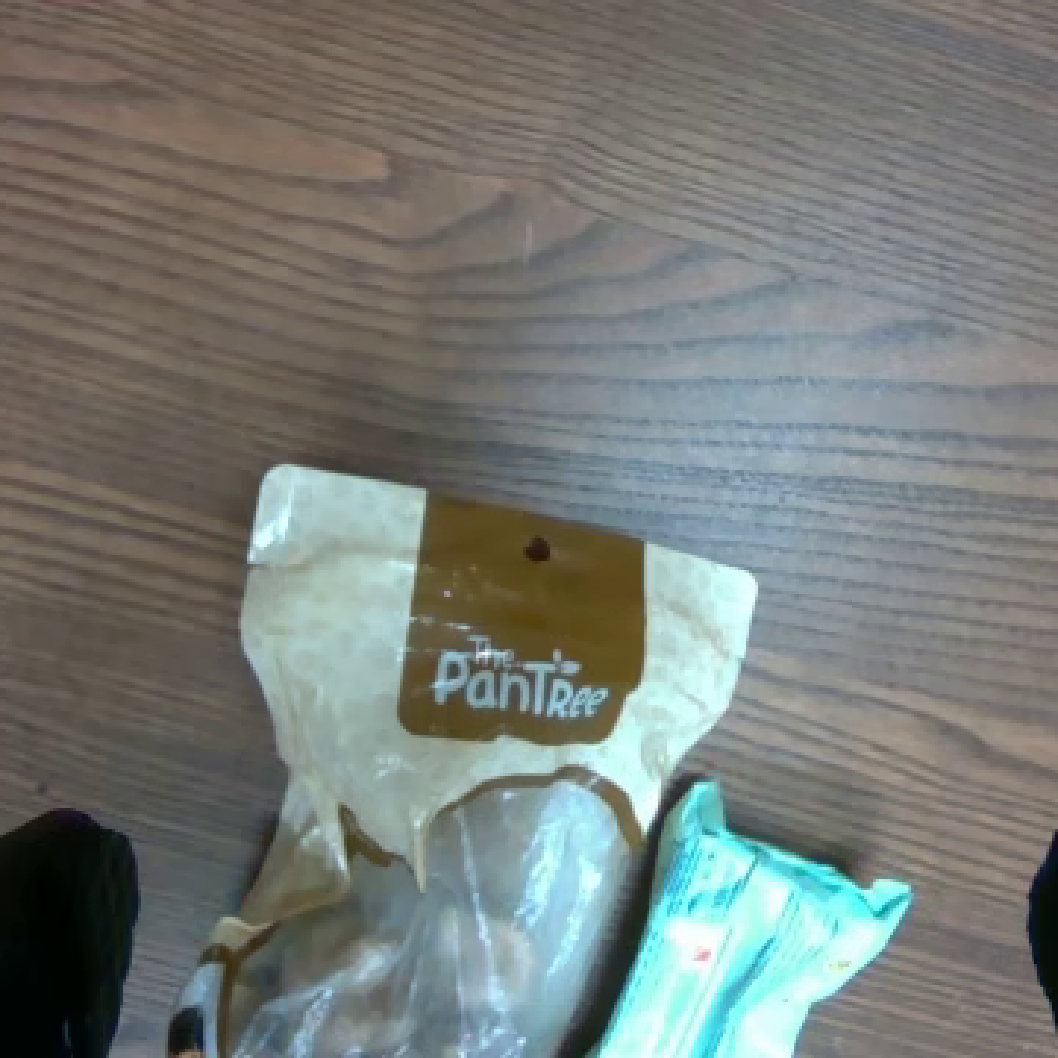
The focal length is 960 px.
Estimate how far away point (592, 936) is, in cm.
28.7
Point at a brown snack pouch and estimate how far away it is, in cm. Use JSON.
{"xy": [495, 650], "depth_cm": 25.4}
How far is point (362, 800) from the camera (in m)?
0.253
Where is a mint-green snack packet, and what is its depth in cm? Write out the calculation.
Location: (768, 927)
Opposite edges: (651, 918), (848, 979)
Apparent size = sqrt((848 - 651)^2 + (979 - 918)^2) = 206 px
Actual size ≈ 6.0 cm
Distance from the camera = focal length * actual size / apparent size = 960 * 6.0 / 206 = 28.0 cm
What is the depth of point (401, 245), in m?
0.296
